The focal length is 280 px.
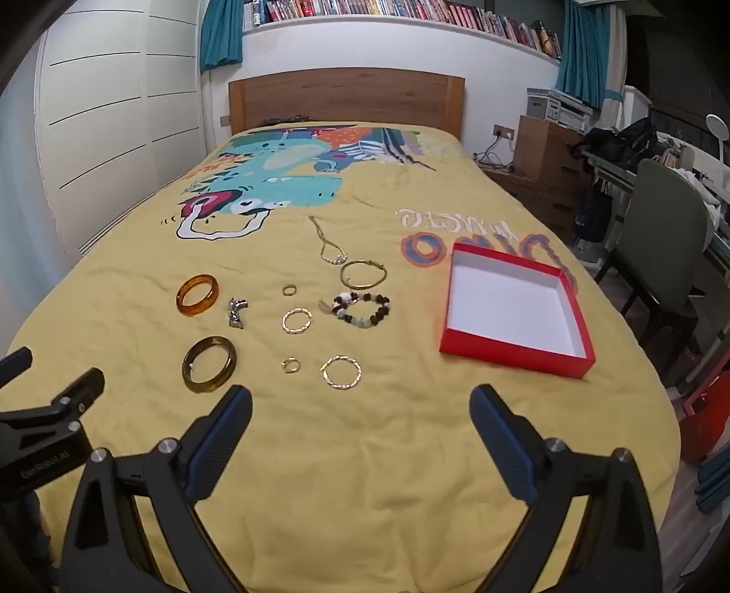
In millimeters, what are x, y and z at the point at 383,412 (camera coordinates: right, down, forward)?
(22, 101, 253)

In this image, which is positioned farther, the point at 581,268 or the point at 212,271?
the point at 581,268

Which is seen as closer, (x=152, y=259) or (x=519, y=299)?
(x=519, y=299)

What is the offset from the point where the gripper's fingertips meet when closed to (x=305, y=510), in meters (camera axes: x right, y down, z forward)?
(-0.045, 0.126, 0.049)

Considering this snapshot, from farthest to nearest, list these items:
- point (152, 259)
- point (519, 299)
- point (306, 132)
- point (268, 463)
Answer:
point (306, 132) > point (152, 259) > point (519, 299) > point (268, 463)

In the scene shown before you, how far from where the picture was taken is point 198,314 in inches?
13.79

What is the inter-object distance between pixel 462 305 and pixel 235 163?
1.146 m

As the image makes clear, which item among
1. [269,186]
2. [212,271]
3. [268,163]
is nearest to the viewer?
[212,271]

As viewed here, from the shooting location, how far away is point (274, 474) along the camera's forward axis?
0.201m

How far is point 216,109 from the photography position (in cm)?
147.5

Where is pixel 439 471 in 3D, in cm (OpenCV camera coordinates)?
(6.8, 14.2, 20.5)

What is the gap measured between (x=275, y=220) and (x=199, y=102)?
5.977 ft

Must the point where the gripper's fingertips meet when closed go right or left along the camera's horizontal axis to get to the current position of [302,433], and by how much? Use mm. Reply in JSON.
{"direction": "left", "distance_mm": 55}

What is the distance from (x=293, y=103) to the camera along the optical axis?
4.701 ft

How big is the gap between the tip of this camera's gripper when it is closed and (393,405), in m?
0.146

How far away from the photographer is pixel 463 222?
1.916 ft

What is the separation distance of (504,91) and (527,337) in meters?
1.929

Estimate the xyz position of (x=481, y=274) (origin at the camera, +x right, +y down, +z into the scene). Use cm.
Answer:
(19.5, -5.2, 42.3)

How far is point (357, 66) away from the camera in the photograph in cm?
126.7

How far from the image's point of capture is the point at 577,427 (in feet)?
0.723

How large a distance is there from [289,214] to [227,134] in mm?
1703

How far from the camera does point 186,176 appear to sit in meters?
1.011

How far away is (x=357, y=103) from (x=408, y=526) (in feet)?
6.348

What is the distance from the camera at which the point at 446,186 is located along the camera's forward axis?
81.5cm

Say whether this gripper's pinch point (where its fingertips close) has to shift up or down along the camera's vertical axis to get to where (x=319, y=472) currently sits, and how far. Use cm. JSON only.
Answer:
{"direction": "down", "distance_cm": 10.3}

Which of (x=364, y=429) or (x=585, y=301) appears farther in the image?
(x=585, y=301)

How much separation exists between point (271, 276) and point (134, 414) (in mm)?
280
